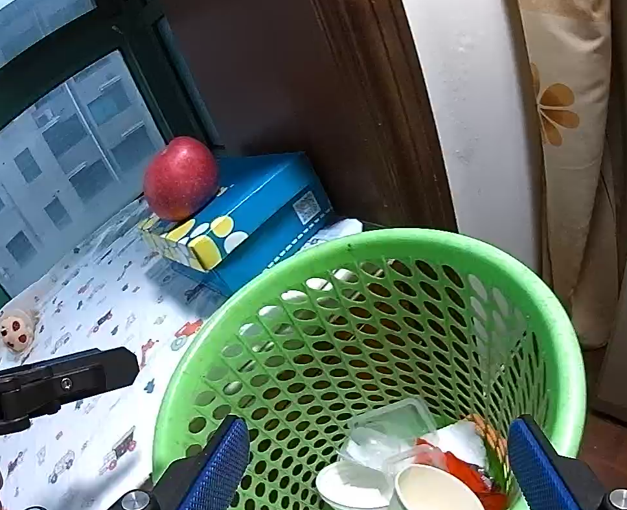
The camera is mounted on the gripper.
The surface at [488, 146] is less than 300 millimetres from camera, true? No.
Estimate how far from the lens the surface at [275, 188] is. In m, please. 0.399 metres.
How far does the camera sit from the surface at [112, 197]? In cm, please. 92.5 centimetres.
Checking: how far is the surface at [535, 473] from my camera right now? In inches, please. 3.1 inches.
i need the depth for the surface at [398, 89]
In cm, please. 34.0 centimetres.
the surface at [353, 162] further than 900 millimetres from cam No.
